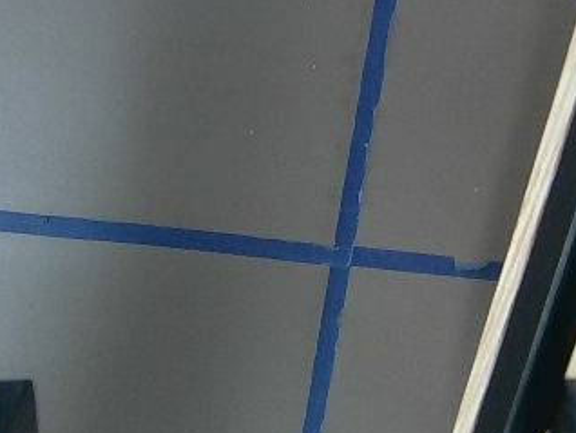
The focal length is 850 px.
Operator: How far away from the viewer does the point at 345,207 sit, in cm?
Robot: roughly 39.9 cm
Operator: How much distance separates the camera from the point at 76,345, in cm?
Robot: roughly 40.2 cm
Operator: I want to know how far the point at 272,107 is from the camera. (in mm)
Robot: roughly 383 mm
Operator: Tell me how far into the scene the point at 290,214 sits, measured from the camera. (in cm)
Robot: roughly 39.7 cm
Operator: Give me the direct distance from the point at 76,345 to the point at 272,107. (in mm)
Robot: roughly 146 mm
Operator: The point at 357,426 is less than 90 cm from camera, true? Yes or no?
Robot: yes
